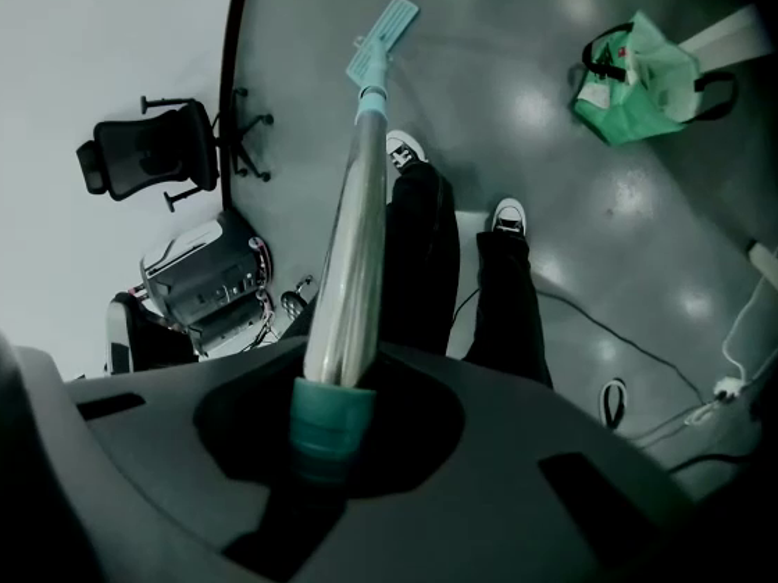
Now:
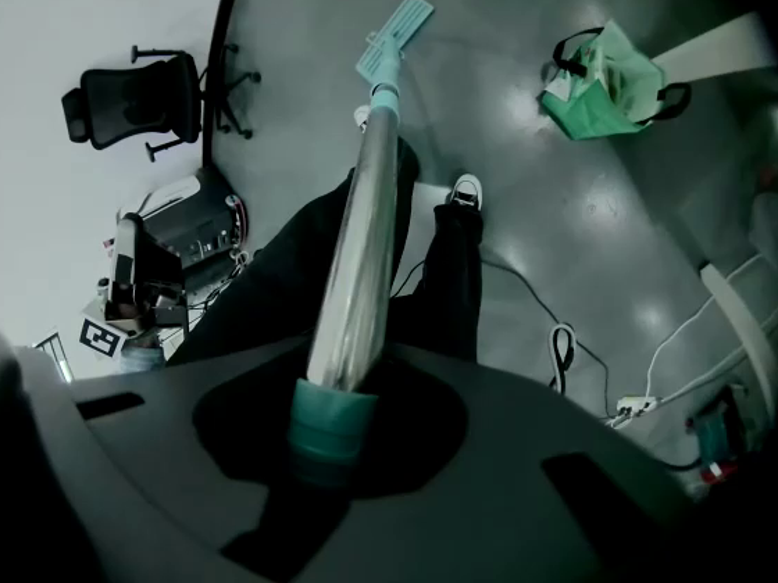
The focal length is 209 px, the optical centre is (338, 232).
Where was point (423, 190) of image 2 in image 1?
[460, 219]
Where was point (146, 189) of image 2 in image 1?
[168, 237]
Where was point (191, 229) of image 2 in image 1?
[216, 275]
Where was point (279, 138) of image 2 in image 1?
[298, 177]
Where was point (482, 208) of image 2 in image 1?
[527, 233]
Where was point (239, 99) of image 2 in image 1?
[254, 142]
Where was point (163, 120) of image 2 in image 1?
[179, 168]
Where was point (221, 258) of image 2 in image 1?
[248, 300]
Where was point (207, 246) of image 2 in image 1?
[233, 290]
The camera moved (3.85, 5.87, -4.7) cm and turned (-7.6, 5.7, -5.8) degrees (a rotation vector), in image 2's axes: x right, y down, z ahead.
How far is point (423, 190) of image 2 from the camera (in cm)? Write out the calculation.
In image 1: (460, 219)
Lens distortion: too large to triangulate
Estimated depth ≈ 75.3 cm
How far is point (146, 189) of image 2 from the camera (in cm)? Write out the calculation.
In image 1: (168, 237)
Lens distortion: too large to triangulate
Estimated depth ≈ 153.3 cm
